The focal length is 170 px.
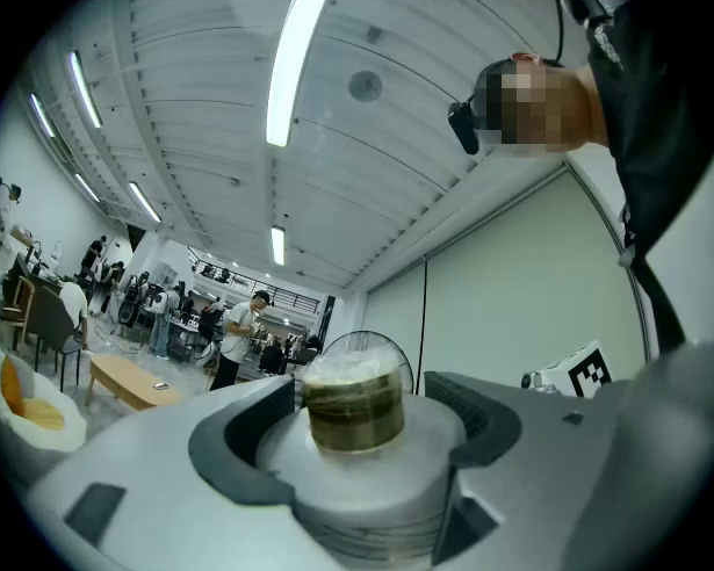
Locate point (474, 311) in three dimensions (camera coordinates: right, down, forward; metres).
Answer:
(0.987, 0.220, 1.306)

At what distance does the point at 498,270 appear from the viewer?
3.860ft

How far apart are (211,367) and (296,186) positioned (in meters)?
3.98

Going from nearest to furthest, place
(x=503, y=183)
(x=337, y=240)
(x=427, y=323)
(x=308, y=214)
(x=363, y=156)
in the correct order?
(x=503, y=183) → (x=363, y=156) → (x=427, y=323) → (x=308, y=214) → (x=337, y=240)

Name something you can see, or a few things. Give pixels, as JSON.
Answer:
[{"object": "container", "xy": [355, 413]}]

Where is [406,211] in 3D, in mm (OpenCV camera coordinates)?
(603, -897, 1989)

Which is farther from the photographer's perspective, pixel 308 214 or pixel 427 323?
pixel 308 214

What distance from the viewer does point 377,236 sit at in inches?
98.87

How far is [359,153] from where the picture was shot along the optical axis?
1.44 m

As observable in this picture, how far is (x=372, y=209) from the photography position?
2.07 meters

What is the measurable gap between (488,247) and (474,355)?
93.5 centimetres

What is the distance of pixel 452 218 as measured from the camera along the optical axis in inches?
60.32

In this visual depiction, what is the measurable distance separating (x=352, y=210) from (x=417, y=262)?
110.3cm

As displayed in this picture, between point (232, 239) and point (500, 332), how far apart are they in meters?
4.65

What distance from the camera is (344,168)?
1.62 m

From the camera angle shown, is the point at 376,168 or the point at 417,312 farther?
the point at 417,312

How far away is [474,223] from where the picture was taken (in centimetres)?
147.4

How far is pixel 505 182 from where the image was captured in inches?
39.02
